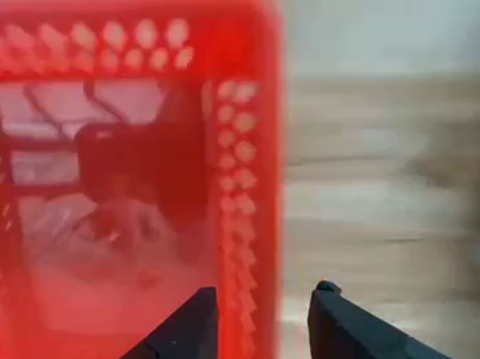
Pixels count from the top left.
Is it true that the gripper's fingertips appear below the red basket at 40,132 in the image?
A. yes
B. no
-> A
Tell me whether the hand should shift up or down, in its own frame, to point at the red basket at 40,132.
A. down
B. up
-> B
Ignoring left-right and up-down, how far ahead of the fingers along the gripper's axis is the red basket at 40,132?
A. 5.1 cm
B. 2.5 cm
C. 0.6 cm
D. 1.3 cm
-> A
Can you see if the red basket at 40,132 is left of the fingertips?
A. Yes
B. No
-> A
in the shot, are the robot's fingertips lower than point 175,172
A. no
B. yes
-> B
